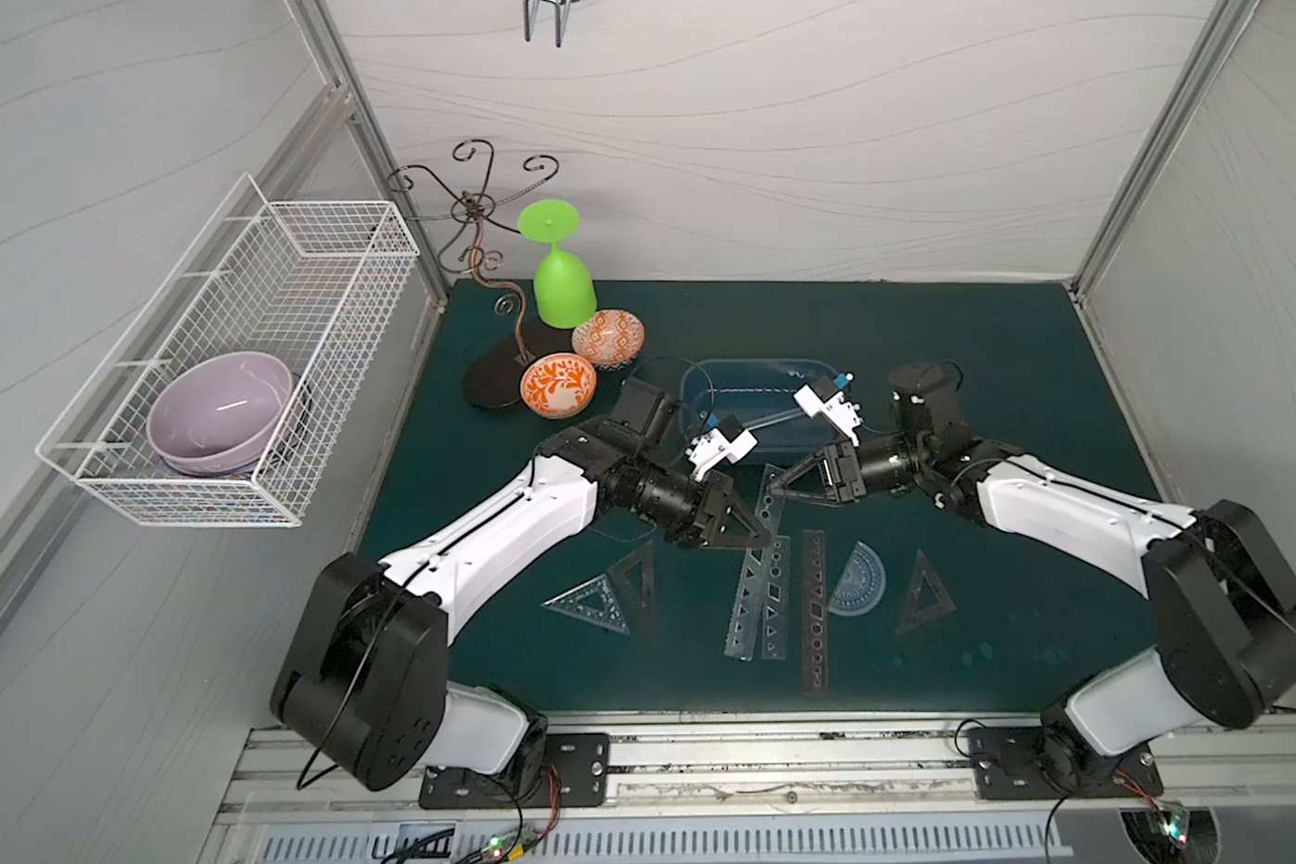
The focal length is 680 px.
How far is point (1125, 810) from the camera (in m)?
0.733
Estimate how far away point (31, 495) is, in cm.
53.1
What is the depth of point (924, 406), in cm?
69.1
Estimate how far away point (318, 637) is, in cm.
43.9
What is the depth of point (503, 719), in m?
0.616
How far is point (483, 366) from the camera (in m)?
1.100
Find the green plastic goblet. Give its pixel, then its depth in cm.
(563, 294), 90.9 cm
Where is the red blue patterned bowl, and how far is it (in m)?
(614, 339), 1.145 m
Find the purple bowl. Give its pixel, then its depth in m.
(215, 416), 0.623 m
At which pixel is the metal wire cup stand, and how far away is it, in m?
(494, 376), 1.074 m
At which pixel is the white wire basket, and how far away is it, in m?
(233, 394), 0.624 m
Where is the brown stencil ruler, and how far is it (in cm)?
(814, 541), 92.5 cm
